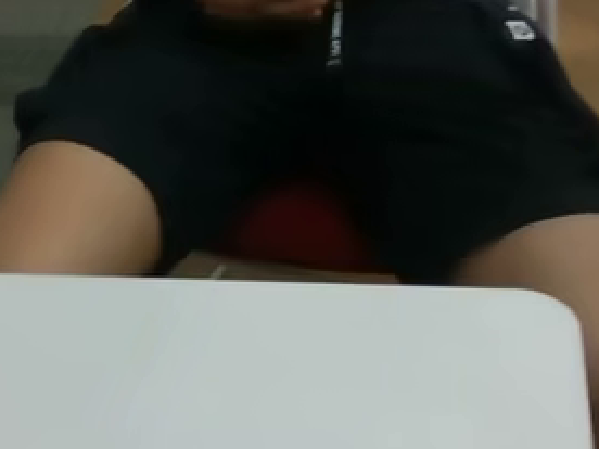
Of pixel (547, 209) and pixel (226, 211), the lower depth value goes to pixel (547, 209).
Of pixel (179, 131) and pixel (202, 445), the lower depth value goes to pixel (202, 445).
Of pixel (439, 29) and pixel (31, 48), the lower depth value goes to pixel (439, 29).
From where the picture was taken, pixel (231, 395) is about 58.3 cm away.
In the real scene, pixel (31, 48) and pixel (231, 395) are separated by 181.0 cm, point to point.
